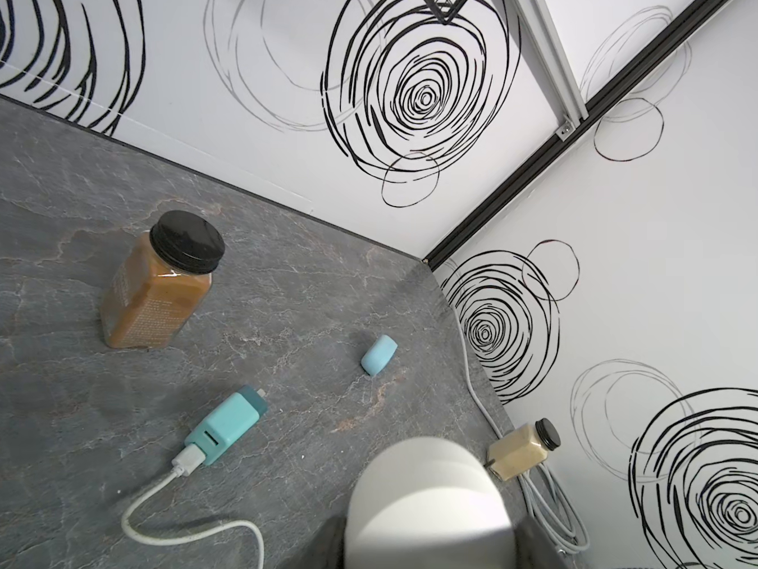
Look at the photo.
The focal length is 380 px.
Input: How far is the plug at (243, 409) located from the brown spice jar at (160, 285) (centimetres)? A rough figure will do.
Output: My estimate is 10cm.
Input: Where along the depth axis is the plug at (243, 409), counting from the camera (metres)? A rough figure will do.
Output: Close to 0.28m.
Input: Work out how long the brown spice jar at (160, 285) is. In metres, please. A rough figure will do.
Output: 0.11m.
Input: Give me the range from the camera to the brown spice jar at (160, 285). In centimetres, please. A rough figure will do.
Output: Estimated at 25cm.
